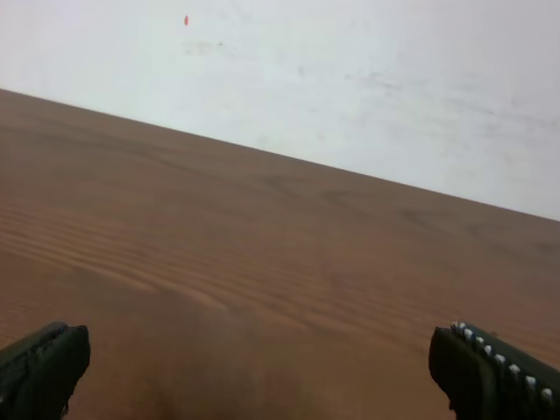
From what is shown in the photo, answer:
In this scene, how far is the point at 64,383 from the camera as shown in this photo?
0.09 meters

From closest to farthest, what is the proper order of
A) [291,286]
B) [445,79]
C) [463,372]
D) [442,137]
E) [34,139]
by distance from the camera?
[463,372], [291,286], [34,139], [445,79], [442,137]

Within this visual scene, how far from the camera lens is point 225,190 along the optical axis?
0.48 metres

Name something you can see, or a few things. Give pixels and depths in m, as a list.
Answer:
- white wall [355, 81]: 0.539 m

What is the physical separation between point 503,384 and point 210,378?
0.728 feet

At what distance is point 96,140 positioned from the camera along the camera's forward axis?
516 mm

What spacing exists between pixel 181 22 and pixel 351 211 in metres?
0.35

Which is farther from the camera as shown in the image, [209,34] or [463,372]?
[209,34]

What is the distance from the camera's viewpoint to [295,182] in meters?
0.54

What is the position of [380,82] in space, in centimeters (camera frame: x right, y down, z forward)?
(14.1, -17.9, 53.7)

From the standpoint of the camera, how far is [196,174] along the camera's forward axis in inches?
19.56

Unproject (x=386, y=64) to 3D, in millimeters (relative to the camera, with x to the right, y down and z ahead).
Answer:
(146, -199, 525)

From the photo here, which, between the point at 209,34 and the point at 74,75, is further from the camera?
the point at 74,75

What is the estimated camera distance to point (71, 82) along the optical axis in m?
0.57

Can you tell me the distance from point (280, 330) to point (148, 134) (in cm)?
38.7

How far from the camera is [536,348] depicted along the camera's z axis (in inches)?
14.10

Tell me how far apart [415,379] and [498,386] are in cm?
24.8

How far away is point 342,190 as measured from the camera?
54.6cm
